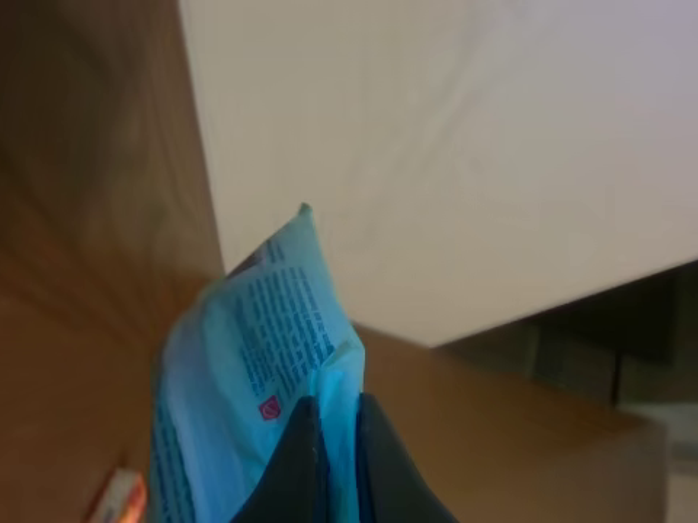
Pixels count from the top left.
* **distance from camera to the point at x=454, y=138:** 277mm
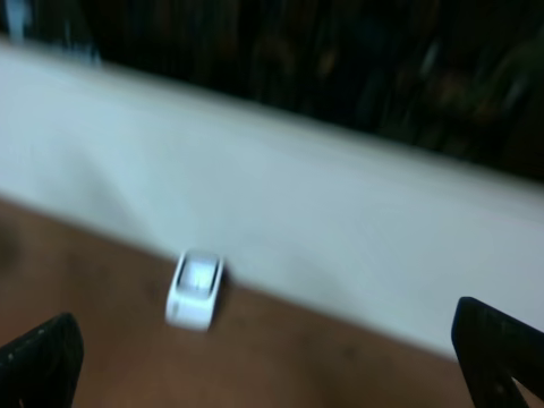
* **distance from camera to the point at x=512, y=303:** 679mm
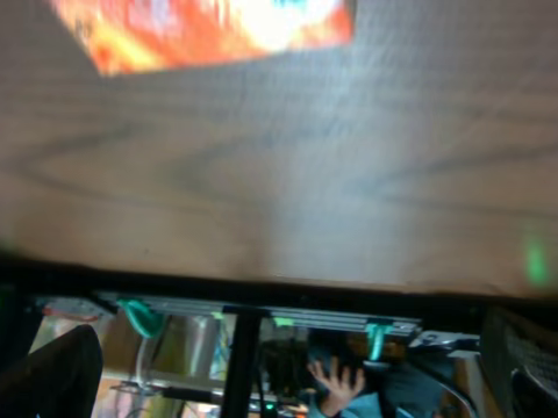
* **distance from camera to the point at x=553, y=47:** 112mm
